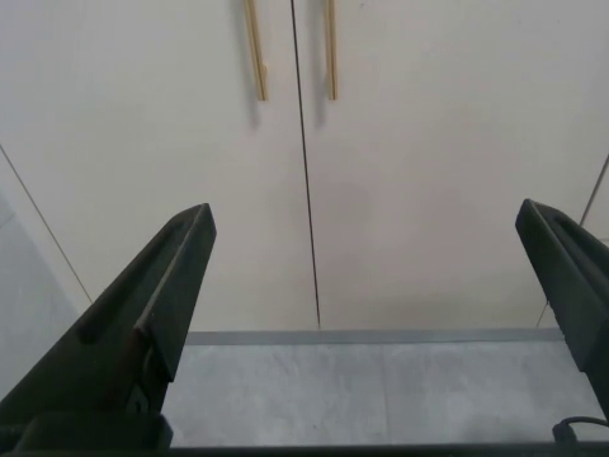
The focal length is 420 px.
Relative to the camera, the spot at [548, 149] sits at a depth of 0.497 metres.
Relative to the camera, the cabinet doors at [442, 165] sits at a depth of 0.520 metres.
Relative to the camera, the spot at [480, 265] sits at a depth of 0.626 metres.
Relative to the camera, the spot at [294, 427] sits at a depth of 0.722 metres.
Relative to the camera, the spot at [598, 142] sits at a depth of 0.488 metres.
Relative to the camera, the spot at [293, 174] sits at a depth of 0.538 metres.
